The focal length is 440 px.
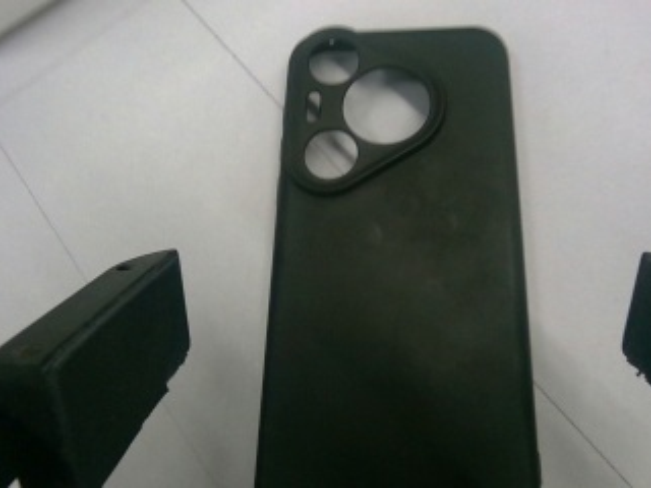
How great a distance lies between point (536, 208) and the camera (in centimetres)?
13.9

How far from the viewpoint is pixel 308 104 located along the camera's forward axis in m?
0.153

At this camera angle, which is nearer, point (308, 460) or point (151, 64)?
point (308, 460)

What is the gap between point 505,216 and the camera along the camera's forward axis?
0.436 feet

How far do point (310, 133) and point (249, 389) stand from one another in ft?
0.277

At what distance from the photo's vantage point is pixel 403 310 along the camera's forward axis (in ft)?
0.423

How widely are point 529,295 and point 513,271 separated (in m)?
0.012

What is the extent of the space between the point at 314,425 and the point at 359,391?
0.051 ft

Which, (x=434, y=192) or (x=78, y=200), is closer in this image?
(x=434, y=192)

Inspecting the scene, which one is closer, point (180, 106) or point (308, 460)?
point (308, 460)

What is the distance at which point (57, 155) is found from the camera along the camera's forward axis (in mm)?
177

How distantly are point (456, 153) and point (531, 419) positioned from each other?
82 millimetres

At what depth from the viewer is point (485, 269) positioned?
129mm

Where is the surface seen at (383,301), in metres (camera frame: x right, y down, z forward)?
(0.017, 0.017, 0.130)

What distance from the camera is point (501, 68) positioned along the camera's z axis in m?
0.148

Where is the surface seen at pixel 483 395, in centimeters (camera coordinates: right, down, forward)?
(4.4, 4.2, 12.0)

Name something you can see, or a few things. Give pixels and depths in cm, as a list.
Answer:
- phone case (401, 275): 13.2 cm

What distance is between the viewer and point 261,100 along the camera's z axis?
0.551 ft
